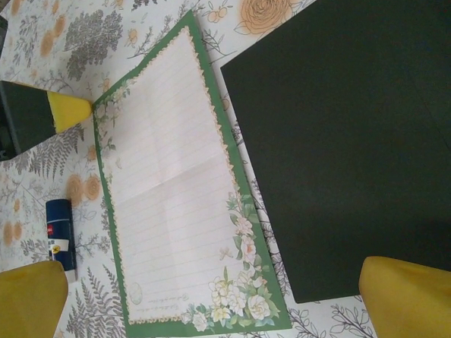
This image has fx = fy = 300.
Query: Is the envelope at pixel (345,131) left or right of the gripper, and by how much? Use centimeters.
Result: right: 7.8
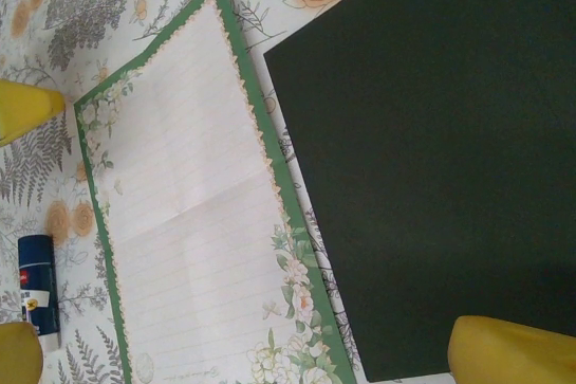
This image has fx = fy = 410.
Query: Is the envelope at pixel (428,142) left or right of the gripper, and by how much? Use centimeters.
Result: right: 7.9
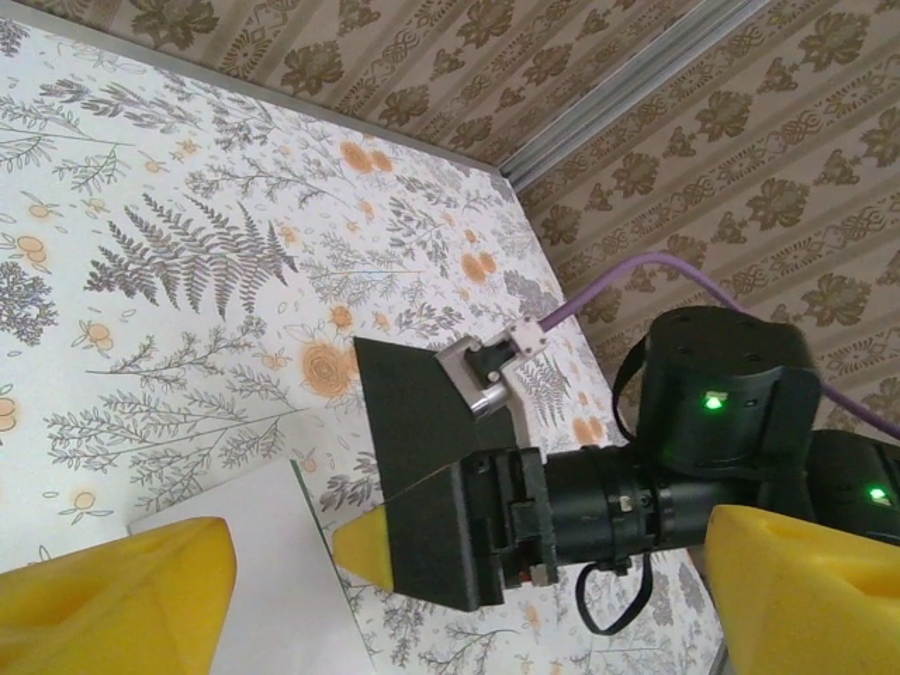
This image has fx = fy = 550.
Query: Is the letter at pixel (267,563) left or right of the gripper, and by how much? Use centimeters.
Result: left: 9.8
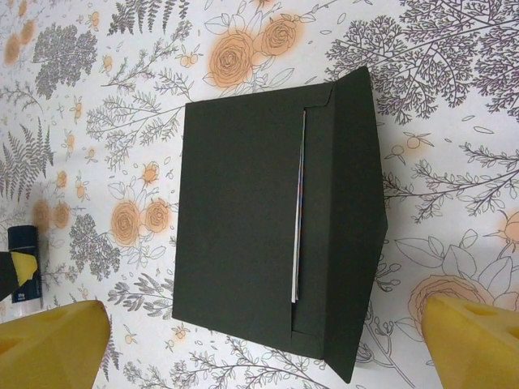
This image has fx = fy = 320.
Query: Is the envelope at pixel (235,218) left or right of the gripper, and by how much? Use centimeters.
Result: left: 1.9
